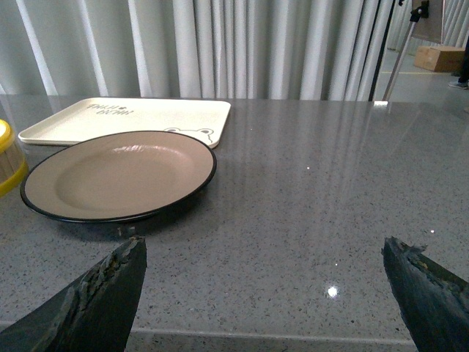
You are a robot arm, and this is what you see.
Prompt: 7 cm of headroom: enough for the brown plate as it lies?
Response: Yes.

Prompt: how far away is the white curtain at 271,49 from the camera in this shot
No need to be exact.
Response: Approximately 74 cm.

